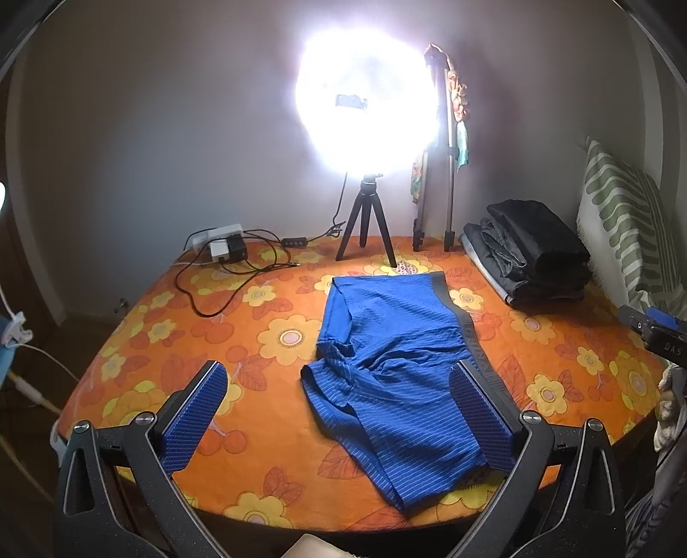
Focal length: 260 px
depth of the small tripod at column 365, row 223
55.3 centimetres
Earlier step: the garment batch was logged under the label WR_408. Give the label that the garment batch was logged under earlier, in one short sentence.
The garment batch was logged under the label WR_408.
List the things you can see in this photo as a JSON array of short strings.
["blue garment", "orange floral table covering", "bright light", "black tripod", "taller tripod stand", "stack of dark folded clothes", "green and white patterned cushion", "power strip", "black cables", "gripper jaws with blue pads"]
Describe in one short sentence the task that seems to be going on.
Clothes seem to be getting folded and stacked on a table.
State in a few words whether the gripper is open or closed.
The gripper is open.
